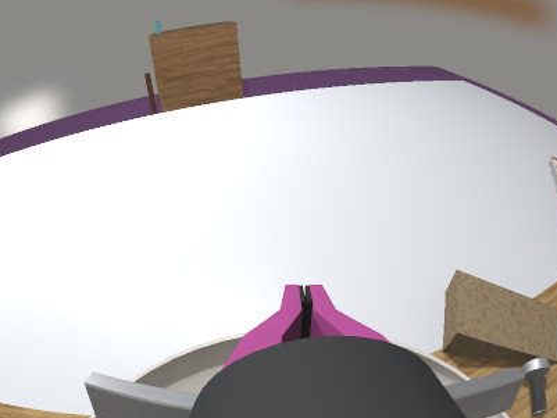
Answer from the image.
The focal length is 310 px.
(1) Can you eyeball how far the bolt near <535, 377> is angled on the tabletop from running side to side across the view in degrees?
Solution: approximately 71 deg
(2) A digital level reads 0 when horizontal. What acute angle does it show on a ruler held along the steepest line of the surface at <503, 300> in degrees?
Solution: approximately 14 deg
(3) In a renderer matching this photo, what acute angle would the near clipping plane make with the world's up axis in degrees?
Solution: approximately 38 deg
